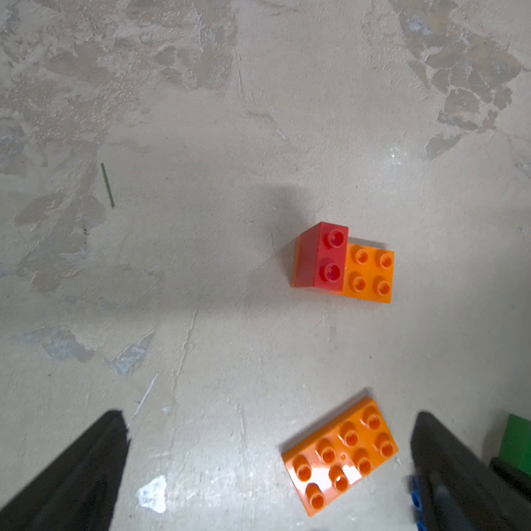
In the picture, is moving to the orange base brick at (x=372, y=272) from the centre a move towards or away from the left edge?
away from

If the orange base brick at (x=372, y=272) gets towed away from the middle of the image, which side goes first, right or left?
right

